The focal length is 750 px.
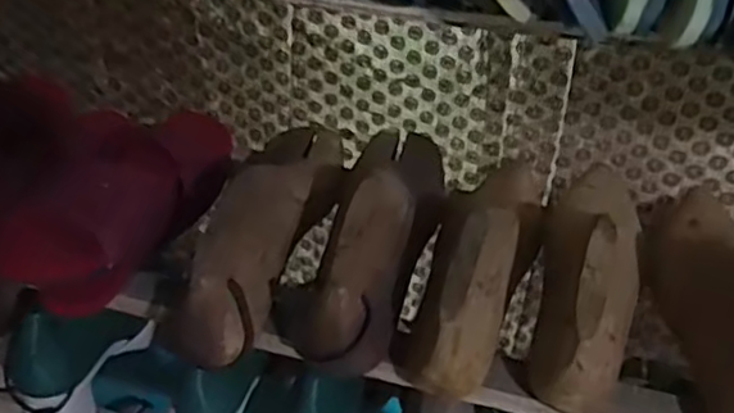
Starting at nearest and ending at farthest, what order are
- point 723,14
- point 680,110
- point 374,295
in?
point 723,14 < point 374,295 < point 680,110

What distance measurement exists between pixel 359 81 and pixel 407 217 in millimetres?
283

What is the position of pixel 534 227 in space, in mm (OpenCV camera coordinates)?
(128, 16, 570)

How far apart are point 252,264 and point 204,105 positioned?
0.425 metres

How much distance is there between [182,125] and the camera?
0.675m

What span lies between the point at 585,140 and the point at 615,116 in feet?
0.126

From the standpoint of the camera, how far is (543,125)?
75.0 centimetres

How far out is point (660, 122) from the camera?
2.329ft

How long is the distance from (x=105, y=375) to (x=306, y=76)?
481 mm

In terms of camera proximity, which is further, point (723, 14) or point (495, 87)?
point (495, 87)

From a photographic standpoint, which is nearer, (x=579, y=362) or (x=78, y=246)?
(x=579, y=362)

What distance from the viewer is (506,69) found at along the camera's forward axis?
0.733 metres

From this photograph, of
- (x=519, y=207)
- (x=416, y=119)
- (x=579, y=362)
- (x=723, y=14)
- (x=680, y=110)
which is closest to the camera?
(x=723, y=14)

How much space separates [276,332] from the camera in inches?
20.16

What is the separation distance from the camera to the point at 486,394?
0.474 m

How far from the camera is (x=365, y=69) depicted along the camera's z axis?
778 millimetres

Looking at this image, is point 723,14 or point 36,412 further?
point 36,412

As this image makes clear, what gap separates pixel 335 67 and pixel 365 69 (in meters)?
0.033

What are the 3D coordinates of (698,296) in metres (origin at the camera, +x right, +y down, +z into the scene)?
(0.217, 0.059, 0.489)

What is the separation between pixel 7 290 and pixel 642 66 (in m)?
0.615

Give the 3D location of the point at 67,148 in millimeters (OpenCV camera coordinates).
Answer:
(-230, -45, 576)

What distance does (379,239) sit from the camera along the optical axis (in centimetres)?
49.1

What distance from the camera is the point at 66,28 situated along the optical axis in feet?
2.777
